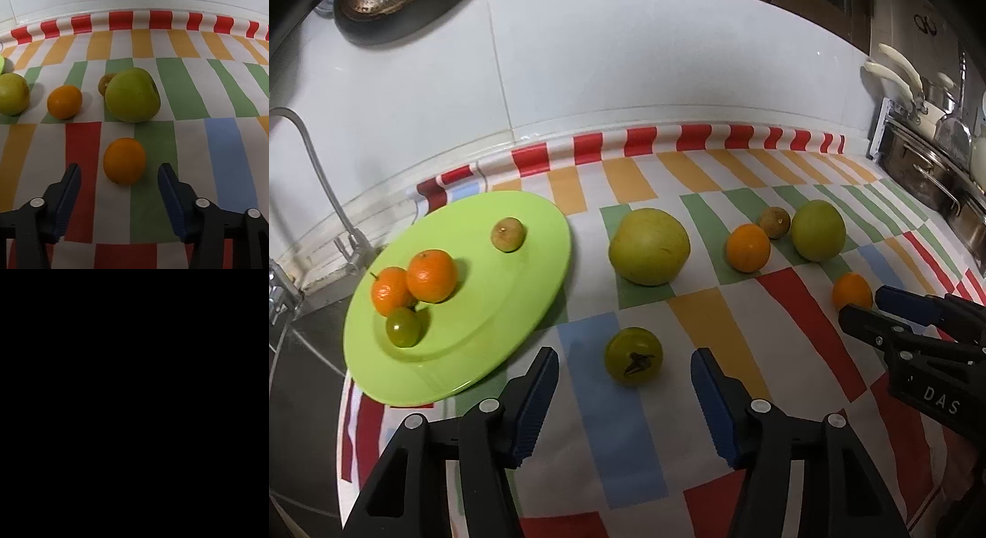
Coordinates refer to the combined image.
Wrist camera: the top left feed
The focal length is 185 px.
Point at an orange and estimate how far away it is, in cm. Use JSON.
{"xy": [123, 161], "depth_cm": 12.3}
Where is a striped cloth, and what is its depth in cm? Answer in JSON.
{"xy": [221, 138], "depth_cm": 15.5}
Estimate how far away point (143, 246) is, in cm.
10.3
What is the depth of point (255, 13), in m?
0.280
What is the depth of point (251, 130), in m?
0.157
